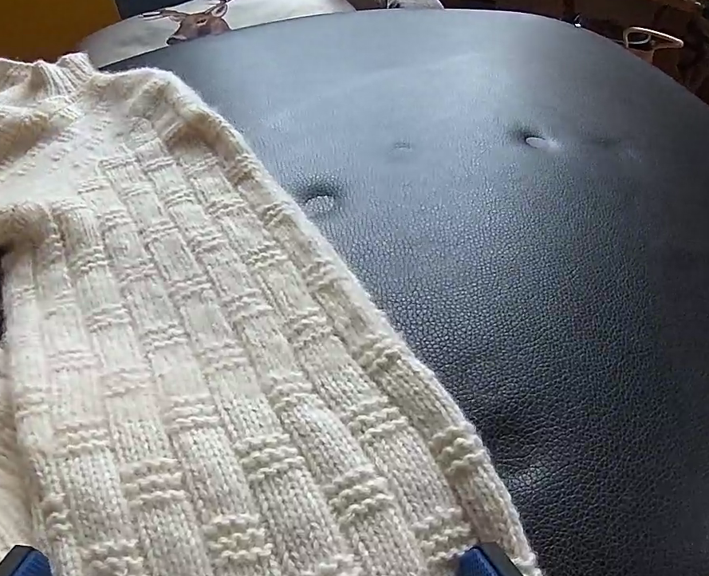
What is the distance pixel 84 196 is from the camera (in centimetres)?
20.1

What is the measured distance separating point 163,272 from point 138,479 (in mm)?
84

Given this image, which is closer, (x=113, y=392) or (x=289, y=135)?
(x=113, y=392)

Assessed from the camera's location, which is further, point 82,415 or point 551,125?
point 551,125

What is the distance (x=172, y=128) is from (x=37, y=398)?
173mm

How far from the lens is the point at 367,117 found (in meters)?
0.284

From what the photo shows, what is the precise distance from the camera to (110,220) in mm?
192

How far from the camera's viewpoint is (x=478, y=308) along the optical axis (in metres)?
0.181

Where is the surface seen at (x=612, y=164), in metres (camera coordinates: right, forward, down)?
(0.153, 0.253, -0.079)

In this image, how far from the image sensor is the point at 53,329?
0.486ft

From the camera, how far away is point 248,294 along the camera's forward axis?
16.7 centimetres

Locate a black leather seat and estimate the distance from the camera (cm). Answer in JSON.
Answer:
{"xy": [612, 280], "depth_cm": 19.2}

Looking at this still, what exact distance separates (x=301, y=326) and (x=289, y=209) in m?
0.062

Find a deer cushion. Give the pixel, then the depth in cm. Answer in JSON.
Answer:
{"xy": [203, 15], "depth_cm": 70.2}

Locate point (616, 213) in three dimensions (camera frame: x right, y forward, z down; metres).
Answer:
(0.134, 0.222, -0.044)

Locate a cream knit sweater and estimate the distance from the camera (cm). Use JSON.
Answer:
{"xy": [222, 416], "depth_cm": 13.2}

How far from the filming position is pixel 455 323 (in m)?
0.176

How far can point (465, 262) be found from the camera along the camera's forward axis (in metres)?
0.198

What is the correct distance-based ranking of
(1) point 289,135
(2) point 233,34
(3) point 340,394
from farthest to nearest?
(2) point 233,34, (1) point 289,135, (3) point 340,394

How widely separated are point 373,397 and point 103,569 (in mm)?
90
